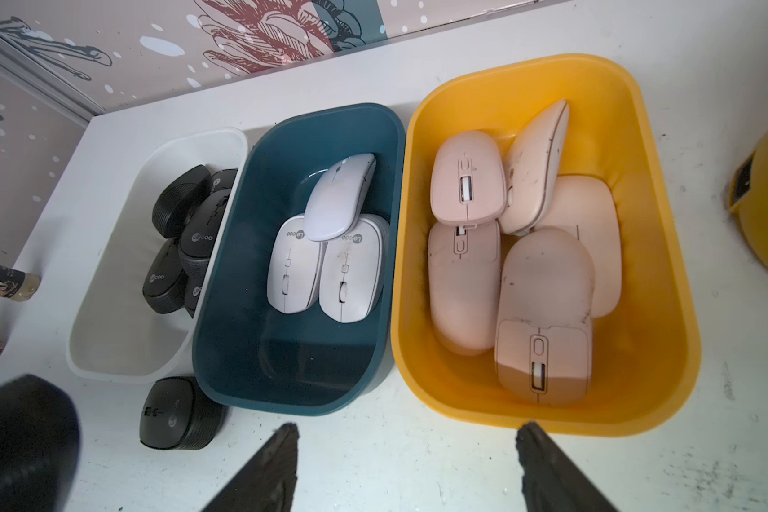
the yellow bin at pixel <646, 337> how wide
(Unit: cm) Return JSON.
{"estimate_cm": 16.7}
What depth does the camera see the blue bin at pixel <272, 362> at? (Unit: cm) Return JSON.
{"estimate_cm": 28.6}
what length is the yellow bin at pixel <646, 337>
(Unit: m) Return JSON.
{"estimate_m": 0.248}
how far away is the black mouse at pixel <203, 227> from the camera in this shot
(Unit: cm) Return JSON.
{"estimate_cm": 29.3}
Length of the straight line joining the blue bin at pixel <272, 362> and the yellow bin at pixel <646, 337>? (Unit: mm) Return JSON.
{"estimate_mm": 297}
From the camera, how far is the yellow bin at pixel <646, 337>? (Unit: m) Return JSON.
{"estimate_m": 0.186}
